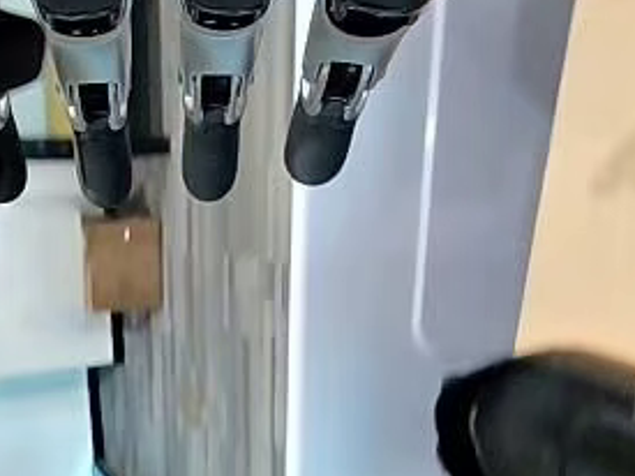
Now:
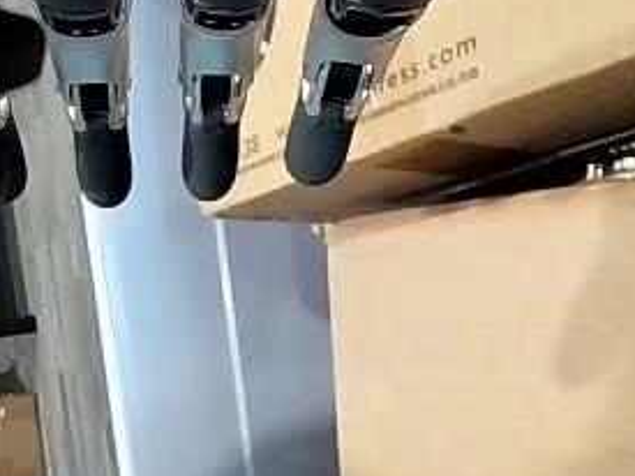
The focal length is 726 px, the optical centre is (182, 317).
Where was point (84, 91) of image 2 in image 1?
on the gripper
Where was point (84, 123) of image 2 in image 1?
on the gripper
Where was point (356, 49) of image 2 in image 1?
on the gripper
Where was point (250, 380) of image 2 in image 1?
[441, 154]
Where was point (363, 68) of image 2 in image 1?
on the gripper
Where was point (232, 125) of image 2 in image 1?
on the gripper
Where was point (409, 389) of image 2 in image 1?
out of view
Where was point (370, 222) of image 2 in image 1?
out of view
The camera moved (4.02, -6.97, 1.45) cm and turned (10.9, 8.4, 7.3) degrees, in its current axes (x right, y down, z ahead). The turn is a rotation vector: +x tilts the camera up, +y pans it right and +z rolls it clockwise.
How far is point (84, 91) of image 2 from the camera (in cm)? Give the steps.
In image 1: it moves with the camera, so can't triangulate
Depth by eye ~ 14.8 cm
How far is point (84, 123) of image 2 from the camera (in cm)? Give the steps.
In image 1: it moves with the camera, so can't triangulate
Depth by eye ~ 15.8 cm
